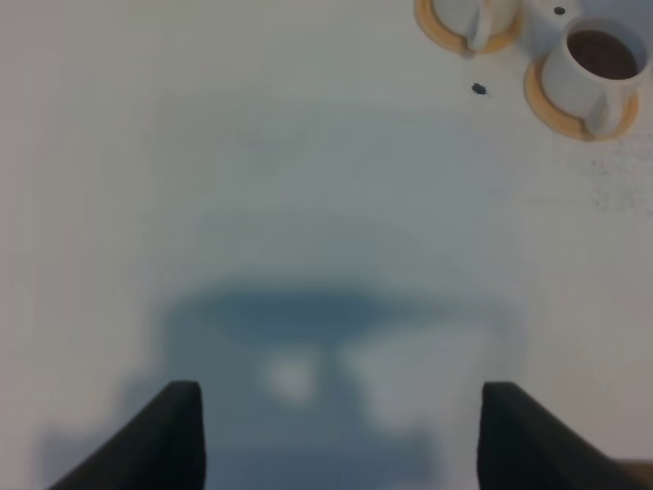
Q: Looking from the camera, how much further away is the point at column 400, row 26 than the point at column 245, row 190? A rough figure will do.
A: The gap is 6 centimetres.
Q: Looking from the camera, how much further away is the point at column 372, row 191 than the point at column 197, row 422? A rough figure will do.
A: The gap is 27 centimetres.
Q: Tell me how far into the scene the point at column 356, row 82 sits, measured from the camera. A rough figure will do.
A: I'd estimate 41 centimetres.
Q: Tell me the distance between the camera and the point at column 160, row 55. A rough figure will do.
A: Roughly 41 centimetres from the viewpoint.
